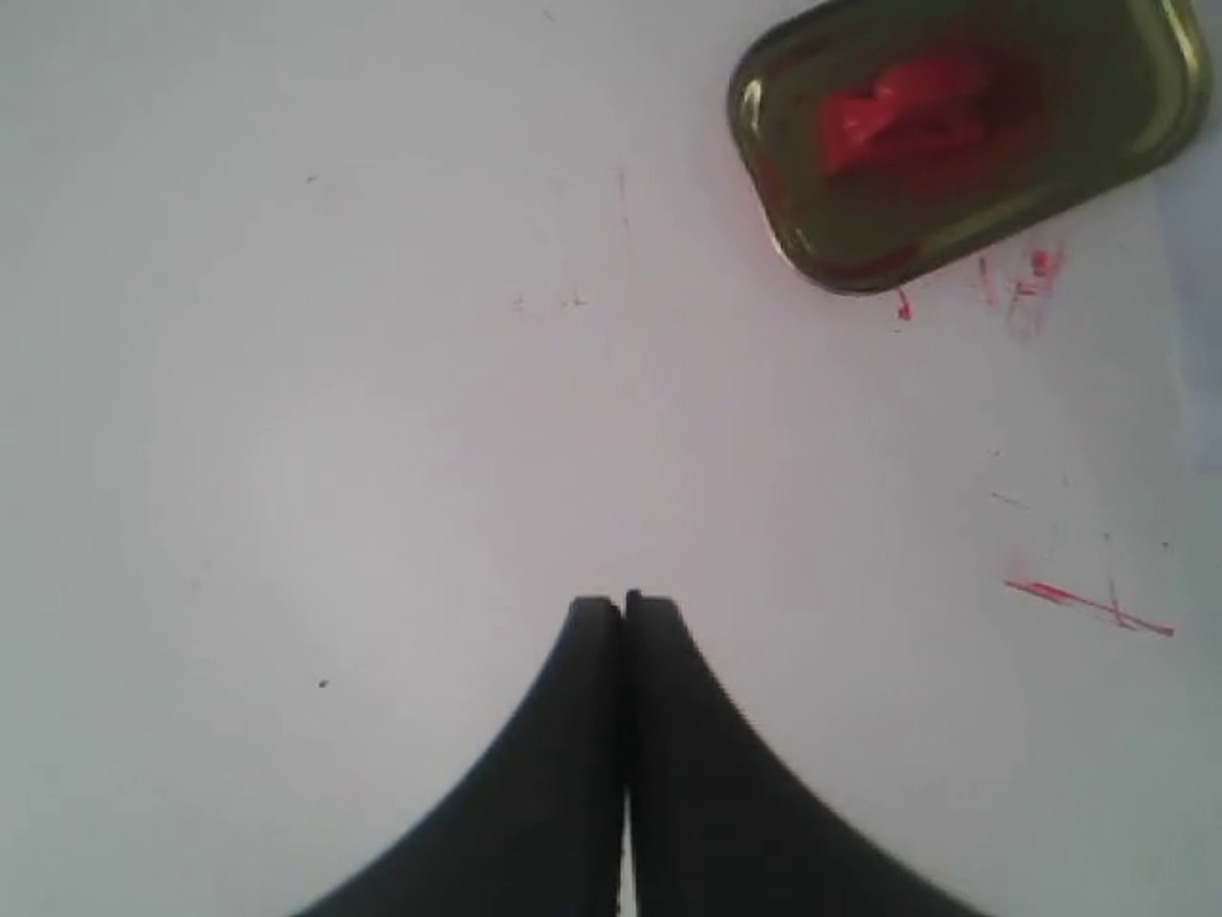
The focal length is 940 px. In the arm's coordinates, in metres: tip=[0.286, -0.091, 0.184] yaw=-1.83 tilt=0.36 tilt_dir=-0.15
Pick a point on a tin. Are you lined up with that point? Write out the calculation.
Tin: at (1096, 96)
Spot straight below the gripper: (634, 515)
Error right in the picture ≈ 0.138 m
Error up in the picture ≈ 0.128 m
Picture right, in the arm's axes = (cos(yaw), sin(yaw)) = (cos(-1.83), sin(-1.83)) = (-0.256, -0.967)
Picture up, in the arm's axes = (-sin(yaw), cos(yaw)) = (0.967, -0.256)
Move = error right × picture right + error up × picture up = 0.138 × (-0.256, -0.967) + 0.128 × (0.967, -0.256) = (0.088, -0.166) m
Goal = tip + move = (0.286, -0.091) + (0.088, -0.166) = (0.374, -0.257) m
Length of the move = √(0.088² + (-0.166)²) = 0.188 m
Lined up (within 0.02 m)? 0.188 ≥ 0.02, so no
